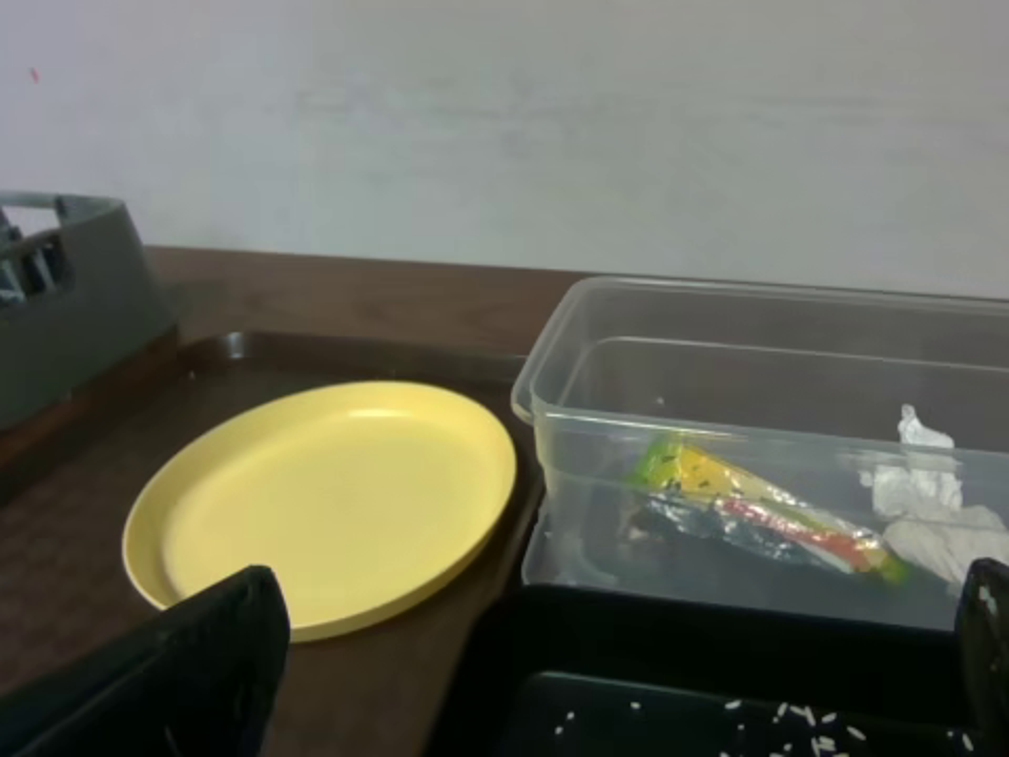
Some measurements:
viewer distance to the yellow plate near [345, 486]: 36.5 cm.
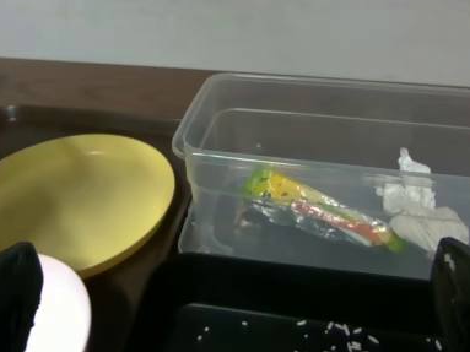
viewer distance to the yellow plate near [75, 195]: 36.5 cm.
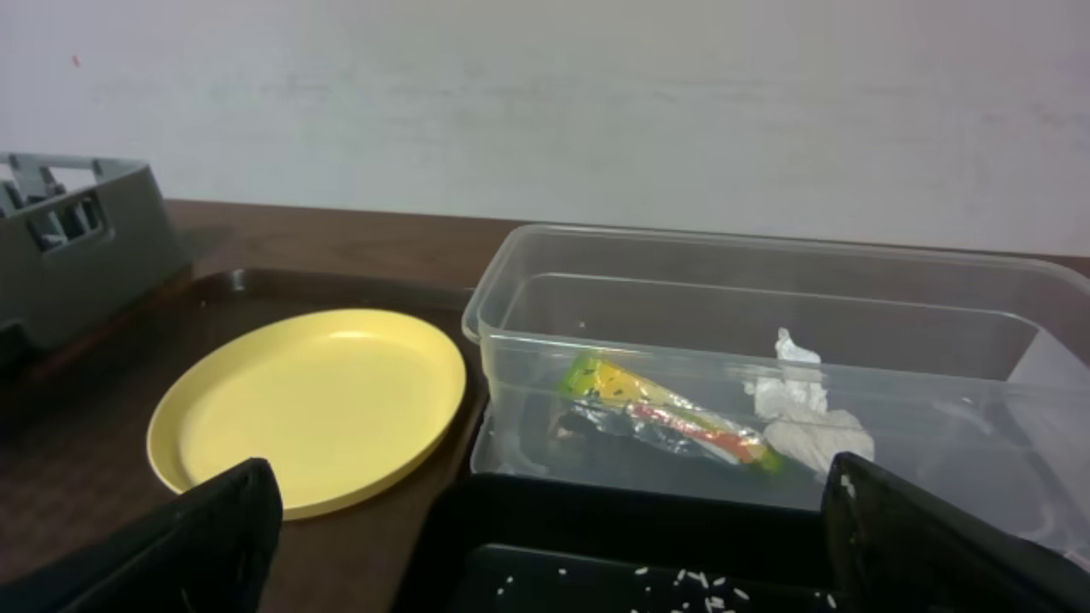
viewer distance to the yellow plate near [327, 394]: 36.5 cm.
